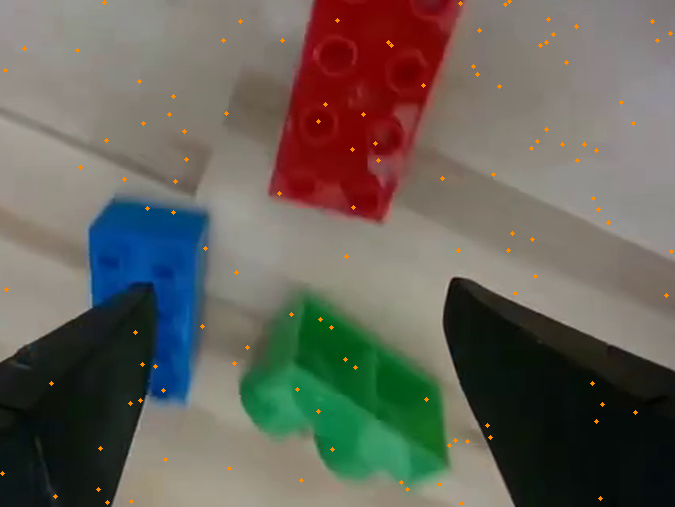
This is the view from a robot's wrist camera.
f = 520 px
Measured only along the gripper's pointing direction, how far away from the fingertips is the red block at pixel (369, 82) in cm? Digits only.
2.4
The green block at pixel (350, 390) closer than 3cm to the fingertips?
No.
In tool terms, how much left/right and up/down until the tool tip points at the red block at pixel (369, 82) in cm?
right by 1.3, then up by 4.4
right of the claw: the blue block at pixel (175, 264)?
No.
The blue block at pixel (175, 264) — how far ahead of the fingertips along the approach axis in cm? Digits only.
4.0
